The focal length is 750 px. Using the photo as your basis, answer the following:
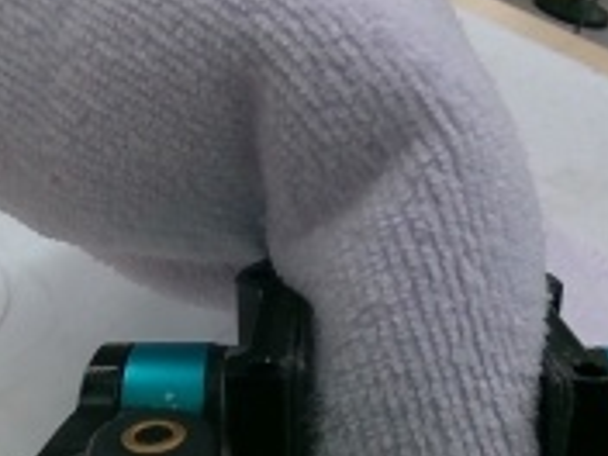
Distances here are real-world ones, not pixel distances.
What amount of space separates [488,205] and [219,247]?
0.117ft

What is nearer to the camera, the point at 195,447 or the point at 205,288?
the point at 195,447

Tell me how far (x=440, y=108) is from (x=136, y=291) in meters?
0.138

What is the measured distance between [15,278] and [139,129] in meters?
0.126

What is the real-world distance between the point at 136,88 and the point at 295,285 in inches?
1.15

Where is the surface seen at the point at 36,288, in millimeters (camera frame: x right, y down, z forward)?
(-70, 16, 198)

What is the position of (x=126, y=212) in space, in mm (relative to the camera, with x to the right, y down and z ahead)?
(-23, -2, 97)

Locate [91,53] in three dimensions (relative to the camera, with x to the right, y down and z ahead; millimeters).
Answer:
(-25, -20, 89)

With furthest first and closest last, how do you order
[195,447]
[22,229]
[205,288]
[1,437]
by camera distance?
1. [22,229]
2. [1,437]
3. [205,288]
4. [195,447]

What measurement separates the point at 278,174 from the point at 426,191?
17 millimetres

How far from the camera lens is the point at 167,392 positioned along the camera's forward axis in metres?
0.082

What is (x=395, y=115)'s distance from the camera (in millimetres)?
82

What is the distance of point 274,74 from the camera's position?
8.3 centimetres

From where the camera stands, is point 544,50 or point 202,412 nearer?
point 202,412

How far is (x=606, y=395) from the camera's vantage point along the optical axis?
0.074m

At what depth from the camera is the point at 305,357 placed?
8.2 cm

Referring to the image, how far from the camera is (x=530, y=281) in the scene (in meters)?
0.083

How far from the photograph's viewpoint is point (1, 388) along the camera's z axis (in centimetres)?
17.0

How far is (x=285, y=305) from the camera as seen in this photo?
3.41 inches

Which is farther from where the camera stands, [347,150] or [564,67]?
[564,67]

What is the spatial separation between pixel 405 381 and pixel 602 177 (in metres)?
0.265

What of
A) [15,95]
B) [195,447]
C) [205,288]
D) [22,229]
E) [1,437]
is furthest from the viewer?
[22,229]

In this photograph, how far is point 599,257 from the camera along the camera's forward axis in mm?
263
